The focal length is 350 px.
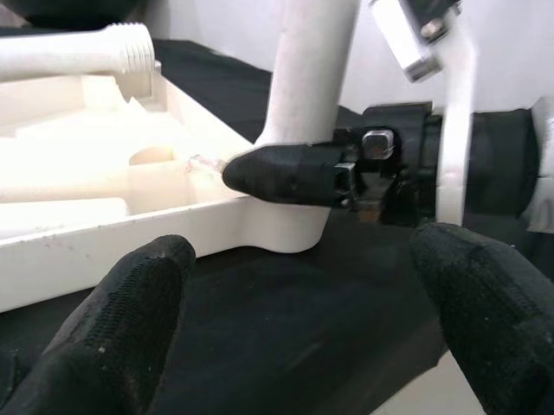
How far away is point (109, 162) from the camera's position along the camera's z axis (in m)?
0.20

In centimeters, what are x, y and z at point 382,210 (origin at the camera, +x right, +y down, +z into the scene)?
(4.4, 0.2, 15.5)

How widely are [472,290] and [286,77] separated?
129 millimetres

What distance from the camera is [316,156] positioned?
15.7 cm

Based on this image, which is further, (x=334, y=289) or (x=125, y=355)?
(x=334, y=289)

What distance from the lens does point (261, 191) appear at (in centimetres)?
17.5

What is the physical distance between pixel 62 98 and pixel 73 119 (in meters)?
0.02

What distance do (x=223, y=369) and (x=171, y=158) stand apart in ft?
0.43

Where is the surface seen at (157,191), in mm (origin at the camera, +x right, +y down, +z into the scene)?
(-73, -9, 206)

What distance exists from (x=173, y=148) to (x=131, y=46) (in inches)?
7.78

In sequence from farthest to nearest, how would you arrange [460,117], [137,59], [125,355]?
[137,59], [460,117], [125,355]

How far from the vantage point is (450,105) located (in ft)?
0.44

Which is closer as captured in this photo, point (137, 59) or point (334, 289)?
point (334, 289)

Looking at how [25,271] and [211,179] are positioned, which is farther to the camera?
[211,179]

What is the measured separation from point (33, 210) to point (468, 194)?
202mm

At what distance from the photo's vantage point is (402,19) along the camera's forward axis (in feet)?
0.45

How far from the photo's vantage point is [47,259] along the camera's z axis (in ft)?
0.49

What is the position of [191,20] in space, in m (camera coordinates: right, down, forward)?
(-0.203, -0.420, 0.790)

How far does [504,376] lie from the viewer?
0.06m

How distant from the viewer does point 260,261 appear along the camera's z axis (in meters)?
0.21

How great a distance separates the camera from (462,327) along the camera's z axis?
76 millimetres

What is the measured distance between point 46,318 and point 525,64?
43.5 centimetres

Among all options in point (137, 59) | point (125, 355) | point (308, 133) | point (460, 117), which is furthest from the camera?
point (137, 59)
